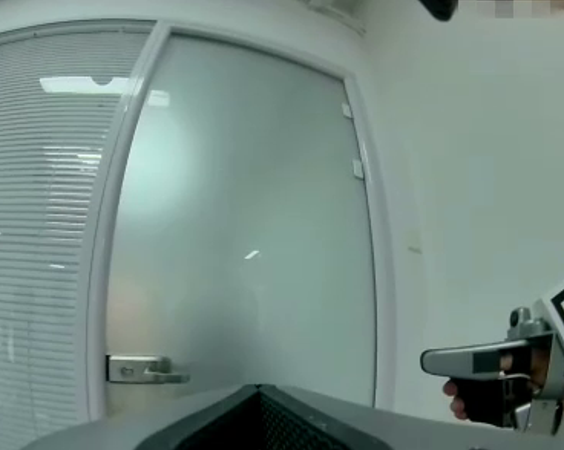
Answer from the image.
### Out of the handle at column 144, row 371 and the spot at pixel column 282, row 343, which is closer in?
handle at column 144, row 371

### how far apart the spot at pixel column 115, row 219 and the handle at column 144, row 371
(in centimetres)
40

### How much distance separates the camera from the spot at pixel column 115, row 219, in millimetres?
507

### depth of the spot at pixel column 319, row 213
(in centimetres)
81

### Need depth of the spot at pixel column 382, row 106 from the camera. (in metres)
1.18

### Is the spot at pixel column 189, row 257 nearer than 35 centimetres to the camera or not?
No.

